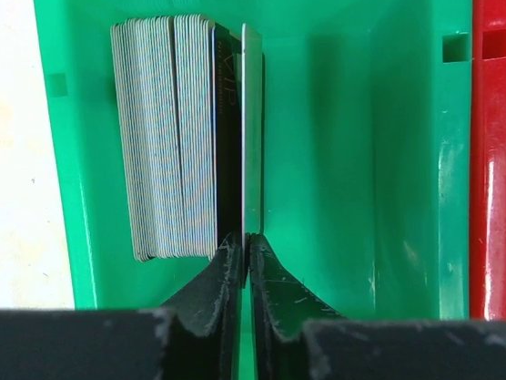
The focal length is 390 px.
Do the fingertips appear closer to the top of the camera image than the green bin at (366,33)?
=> No.
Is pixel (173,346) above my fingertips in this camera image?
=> No.
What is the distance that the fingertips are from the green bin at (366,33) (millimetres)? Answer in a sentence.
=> From the end effector fingertips to the green bin at (366,33) it is 107 mm.
